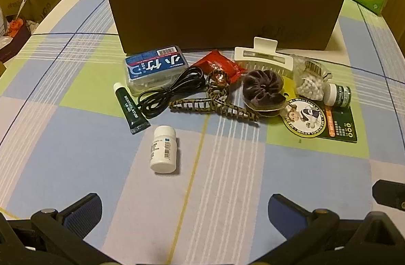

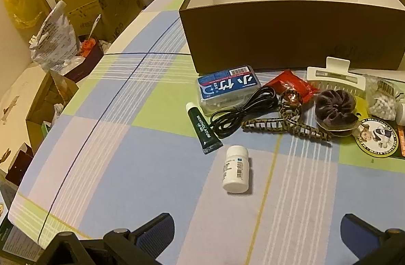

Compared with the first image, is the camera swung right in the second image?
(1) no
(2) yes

(1) no

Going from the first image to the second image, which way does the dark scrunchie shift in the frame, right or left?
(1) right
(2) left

(1) right

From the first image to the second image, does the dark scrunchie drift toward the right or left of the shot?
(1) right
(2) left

(1) right

